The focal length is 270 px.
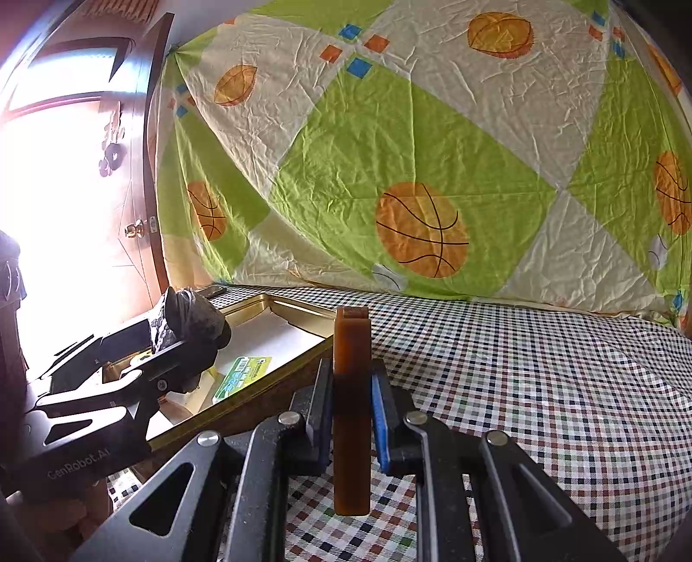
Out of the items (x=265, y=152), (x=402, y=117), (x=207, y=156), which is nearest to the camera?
(x=402, y=117)

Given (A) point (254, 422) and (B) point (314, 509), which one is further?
(A) point (254, 422)

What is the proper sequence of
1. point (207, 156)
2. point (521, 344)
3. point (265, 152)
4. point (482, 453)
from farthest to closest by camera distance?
point (207, 156)
point (265, 152)
point (521, 344)
point (482, 453)

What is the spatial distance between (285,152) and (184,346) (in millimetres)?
455

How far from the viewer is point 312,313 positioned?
361 mm

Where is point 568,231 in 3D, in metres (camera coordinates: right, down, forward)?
(0.348, -0.106, 0.304)

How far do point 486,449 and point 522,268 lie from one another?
394mm

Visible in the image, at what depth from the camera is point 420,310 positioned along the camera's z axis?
1.398 feet

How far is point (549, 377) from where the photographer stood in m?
0.23

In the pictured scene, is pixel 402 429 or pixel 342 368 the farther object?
pixel 342 368

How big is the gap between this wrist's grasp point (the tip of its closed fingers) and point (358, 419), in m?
0.03

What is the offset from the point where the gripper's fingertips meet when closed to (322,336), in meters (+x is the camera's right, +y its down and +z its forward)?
(-0.037, 0.016, 0.228)

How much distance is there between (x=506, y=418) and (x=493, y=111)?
417mm

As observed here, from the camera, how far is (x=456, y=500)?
0.146 ft

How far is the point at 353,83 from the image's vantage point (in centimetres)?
35.1

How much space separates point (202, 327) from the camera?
12.2 centimetres

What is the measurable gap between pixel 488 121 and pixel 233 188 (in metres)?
0.54

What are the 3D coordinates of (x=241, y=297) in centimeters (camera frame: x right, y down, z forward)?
(-24.1, -0.1, 56.1)

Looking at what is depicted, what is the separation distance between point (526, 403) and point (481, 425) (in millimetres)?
59

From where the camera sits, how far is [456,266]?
1.330 feet

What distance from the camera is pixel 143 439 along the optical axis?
6.4 cm

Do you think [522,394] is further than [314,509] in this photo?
Yes

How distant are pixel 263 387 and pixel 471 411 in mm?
187

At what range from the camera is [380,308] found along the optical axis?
0.45m

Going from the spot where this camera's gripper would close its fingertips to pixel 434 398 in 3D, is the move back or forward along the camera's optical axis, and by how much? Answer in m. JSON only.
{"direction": "forward", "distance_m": 0.108}

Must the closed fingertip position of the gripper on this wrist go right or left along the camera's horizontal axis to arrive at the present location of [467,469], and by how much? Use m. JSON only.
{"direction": "right", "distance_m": 0.035}

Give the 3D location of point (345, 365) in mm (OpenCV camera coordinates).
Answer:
(-1, 28, 107)
